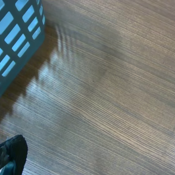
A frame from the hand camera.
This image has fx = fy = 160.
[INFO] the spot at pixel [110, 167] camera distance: 257 mm
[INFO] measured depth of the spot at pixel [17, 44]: 234 mm
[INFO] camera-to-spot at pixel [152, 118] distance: 274 mm
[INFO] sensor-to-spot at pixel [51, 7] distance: 340 mm
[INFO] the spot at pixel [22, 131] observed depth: 277 mm
